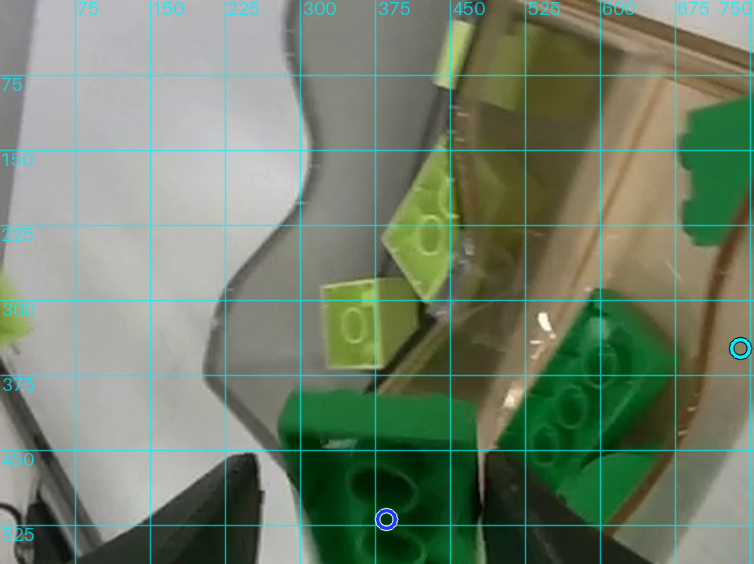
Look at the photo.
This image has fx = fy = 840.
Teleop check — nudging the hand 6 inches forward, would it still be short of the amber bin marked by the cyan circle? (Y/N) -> N.
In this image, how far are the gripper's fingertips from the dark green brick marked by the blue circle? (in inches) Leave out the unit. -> 0.5
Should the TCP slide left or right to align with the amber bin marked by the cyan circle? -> right
